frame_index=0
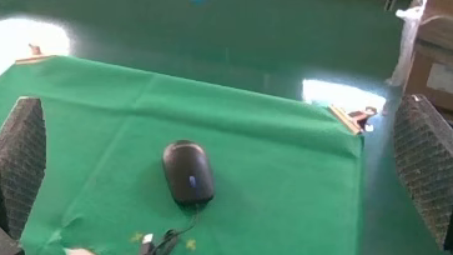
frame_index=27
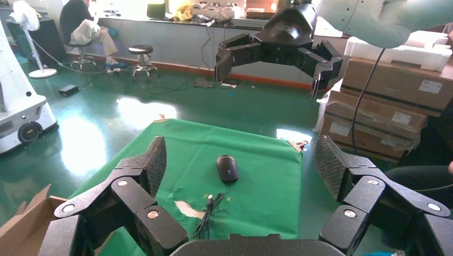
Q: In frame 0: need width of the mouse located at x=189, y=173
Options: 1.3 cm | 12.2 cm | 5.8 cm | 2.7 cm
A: 5.8 cm
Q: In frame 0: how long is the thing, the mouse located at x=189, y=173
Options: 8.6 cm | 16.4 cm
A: 8.6 cm
